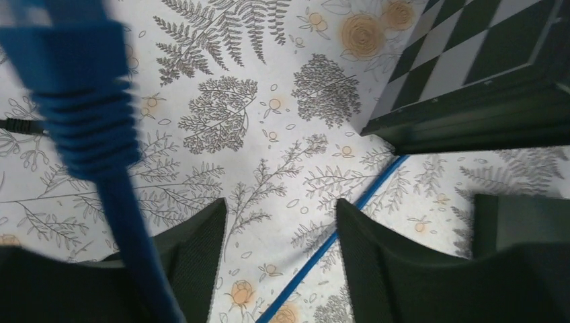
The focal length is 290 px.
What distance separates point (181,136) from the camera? roughly 22.6 centimeters
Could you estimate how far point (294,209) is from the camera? roughly 24.0 centimeters
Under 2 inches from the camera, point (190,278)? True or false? false
